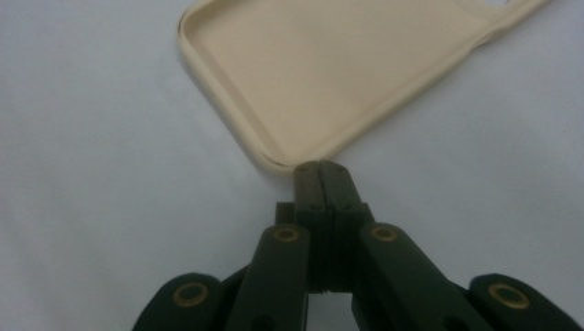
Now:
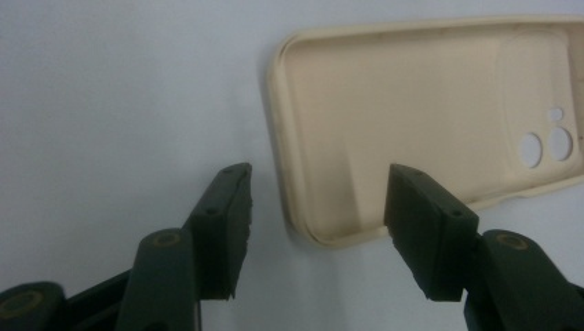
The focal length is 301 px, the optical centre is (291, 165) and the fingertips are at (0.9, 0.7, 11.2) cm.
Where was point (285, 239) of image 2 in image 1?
[261, 183]
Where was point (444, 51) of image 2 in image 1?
out of view
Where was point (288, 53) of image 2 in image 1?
[189, 29]
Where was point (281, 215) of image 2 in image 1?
[248, 164]
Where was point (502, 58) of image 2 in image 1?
out of view
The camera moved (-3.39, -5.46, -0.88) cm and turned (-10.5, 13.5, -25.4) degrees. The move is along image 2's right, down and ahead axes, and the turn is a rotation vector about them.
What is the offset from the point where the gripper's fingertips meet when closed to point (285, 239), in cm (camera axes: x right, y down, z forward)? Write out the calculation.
Match in image 1: (261, 183)
Lens distortion: small
Corrected for the turn = (261, 183) rotated by (10.5, -13.5, 25.4) degrees = (195, 97)
Disparity in y = 97 - 239 = -142 px
Pixels from centre = 97 - 165 = -68 px
Depth = (focal length * move down - pixels from centre * move ahead) / disparity = (301 * (-5.46) - (-68) * (-0.88)) / (-142) = (-1643.46 - 59.84) / (-142) = -1703.3 / (-142) = 12.0 cm
Right of the camera = (x - centre x) * depth / focal length = (285 - 291) * 12.0 / 301 = -0.2 cm
Down from the camera = (y - centre y) * depth / focal length = (239 - 165) * 12.0 / 301 = 3.0 cm
From the fingertips = (right, down, depth) - fingertips = (-0.2, 3.0, 12.0) - (0.9, 0.7, 11.2) = (-1.1, 2.3, 0.8) cm
Would closing now pinch that exact spot? no
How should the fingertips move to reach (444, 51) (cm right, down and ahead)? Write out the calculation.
Match in image 1: out of view, so can't triangulate
Depth by eye: about 13.9 cm
Right of the camera = (x - centre x) * depth / focal length = (444 - 291) * 13.9 / 301 = 7.1 cm
Down from the camera = (y - centre y) * depth / focal length = (51 - 165) * 13.9 / 301 = -5.3 cm
From the fingertips = (right, down, depth) - fingertips = (7.1, -5.3, 13.9) - (0.9, 0.7, 11.2) = (6.2, -6.0, 2.7) cm
Would closing now pinch that exact spot? no
